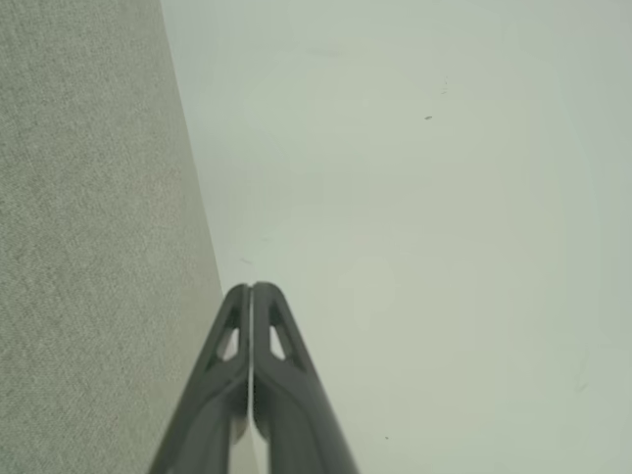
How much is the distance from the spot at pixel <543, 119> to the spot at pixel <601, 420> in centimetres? Roughly 41.5 cm
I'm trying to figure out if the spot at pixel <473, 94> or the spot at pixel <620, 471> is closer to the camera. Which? The spot at pixel <473, 94>
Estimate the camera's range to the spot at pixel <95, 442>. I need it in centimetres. Roughly 23.2 cm
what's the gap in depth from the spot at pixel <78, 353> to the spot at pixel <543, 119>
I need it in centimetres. Roughly 31.2 cm
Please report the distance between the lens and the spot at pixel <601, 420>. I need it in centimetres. Roughly 66.5 cm
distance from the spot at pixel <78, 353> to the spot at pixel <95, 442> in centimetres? Roughly 5.1 cm
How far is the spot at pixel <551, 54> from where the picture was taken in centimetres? Roughly 52.0 cm
